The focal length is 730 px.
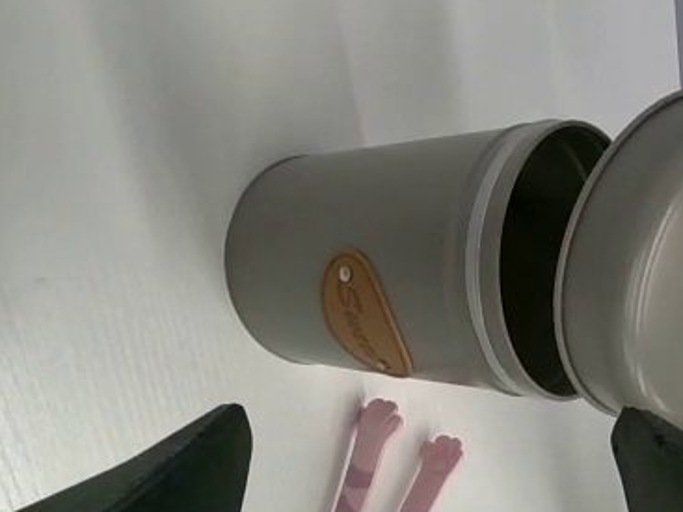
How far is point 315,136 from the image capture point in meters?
0.379

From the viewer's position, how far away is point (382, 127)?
1.343ft

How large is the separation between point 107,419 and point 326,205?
12.5 cm

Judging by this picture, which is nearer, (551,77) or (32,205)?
(32,205)

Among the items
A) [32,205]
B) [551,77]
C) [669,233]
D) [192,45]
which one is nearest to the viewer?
[669,233]

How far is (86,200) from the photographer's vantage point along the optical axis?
30.3cm

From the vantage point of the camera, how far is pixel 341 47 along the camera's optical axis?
0.391m

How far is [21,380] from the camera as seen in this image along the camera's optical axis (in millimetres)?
285

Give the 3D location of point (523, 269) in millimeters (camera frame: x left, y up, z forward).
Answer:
(-61, -4, 237)

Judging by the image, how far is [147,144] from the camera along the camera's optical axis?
32.1 centimetres

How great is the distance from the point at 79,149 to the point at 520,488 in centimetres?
36.4

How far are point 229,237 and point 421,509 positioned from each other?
7.59 inches

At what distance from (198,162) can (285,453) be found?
146 mm

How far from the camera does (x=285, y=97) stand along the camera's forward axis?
0.367 m

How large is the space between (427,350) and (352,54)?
19.6 cm

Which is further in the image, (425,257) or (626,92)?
(626,92)

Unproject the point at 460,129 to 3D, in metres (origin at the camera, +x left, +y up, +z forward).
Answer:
(-0.074, 0.078, 0.453)

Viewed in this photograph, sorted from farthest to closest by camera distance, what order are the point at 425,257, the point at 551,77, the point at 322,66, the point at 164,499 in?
1. the point at 551,77
2. the point at 322,66
3. the point at 425,257
4. the point at 164,499

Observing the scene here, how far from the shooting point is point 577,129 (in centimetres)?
25.3

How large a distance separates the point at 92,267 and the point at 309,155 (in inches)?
4.84

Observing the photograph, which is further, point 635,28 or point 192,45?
point 635,28

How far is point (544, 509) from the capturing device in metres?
0.518

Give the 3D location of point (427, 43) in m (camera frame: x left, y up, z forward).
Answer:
(-0.051, 0.123, 0.434)
